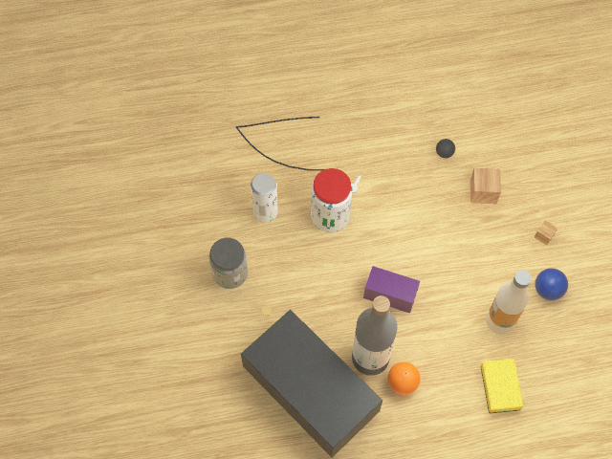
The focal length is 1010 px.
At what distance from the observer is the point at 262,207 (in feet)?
6.843

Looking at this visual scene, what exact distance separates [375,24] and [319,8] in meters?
0.139

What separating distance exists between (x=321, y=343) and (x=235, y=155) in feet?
1.663

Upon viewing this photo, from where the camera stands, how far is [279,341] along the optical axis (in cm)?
195.7

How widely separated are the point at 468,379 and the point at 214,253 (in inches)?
22.22

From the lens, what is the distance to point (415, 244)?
213.7 centimetres

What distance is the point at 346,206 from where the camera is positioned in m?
2.056

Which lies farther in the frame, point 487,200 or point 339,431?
point 487,200

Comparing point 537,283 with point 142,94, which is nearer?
point 537,283

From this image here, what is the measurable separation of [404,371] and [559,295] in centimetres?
36.3

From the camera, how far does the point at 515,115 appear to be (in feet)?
7.461

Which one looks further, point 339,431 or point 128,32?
point 128,32

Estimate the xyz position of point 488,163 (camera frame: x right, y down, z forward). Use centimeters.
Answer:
(40.2, -14.7, 222.2)

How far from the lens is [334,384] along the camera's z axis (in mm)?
1921

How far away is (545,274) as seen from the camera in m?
2.044

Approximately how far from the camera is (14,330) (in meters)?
2.052

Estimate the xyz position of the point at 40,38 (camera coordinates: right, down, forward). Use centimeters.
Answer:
(-62.1, -44.6, 235.7)
